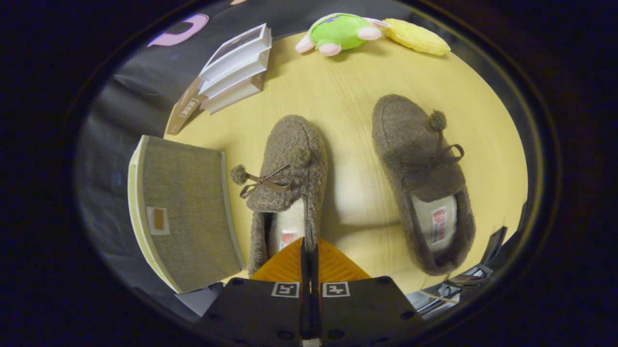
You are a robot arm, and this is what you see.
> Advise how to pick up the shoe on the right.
Grip one side wall of its opening gently, with one finger inside and one outside, and lift slowly.
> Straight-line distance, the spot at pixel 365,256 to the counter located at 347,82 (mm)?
319 mm
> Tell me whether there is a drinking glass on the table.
No, there isn't.
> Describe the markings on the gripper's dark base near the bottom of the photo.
Black-and-white square fiducial markers
